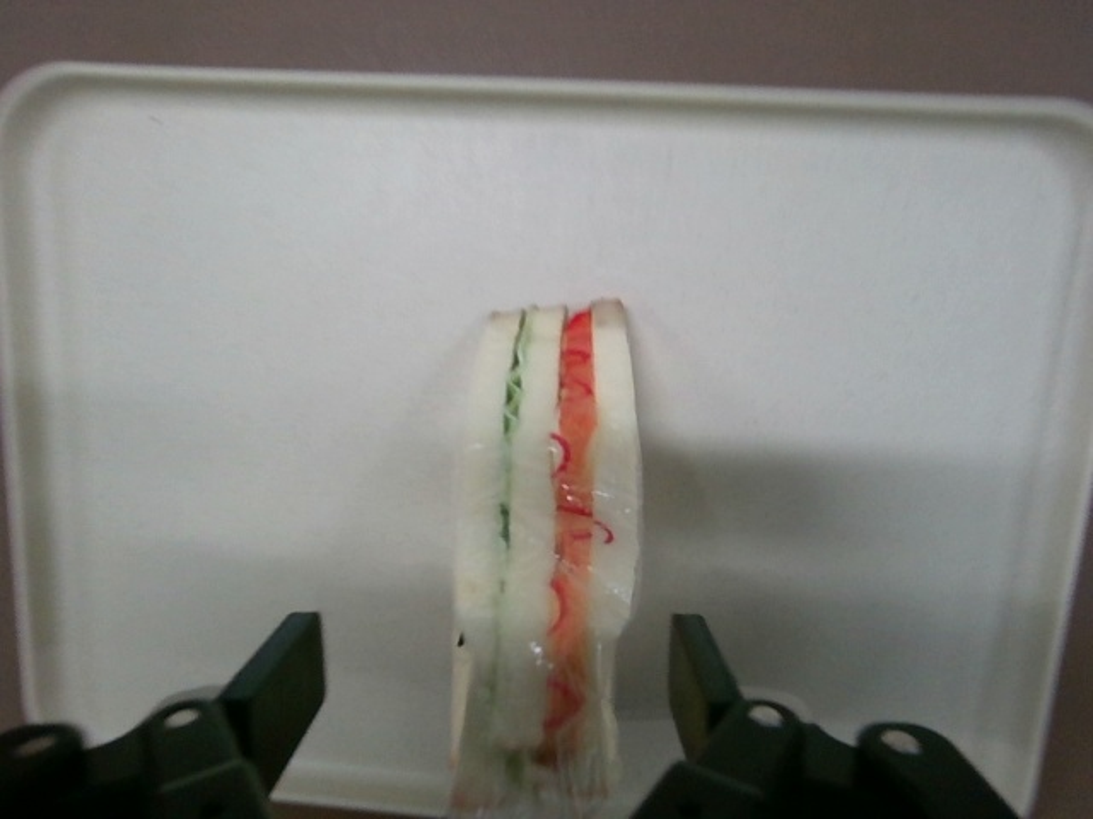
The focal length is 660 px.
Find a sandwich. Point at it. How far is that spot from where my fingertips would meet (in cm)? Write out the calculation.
Where the fingertips would meet: at (502, 630), depth ≈ 16.3 cm
Sandwich: at (547, 565), depth ≈ 16.6 cm
Ahead = object depth − fingertip depth = 16.6 − 16.3 = 0.3 cm
Right of the fingertips ≈ 1.1 cm
Down from the fingertips ≈ -1.6 cm
Straight-line distance = √(ahead² + right² + down²) = √(0.3² + 1.1² + (-1.6)²) = 2.0 cm
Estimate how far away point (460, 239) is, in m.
0.227
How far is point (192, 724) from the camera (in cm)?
10.5
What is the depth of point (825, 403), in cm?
22.6
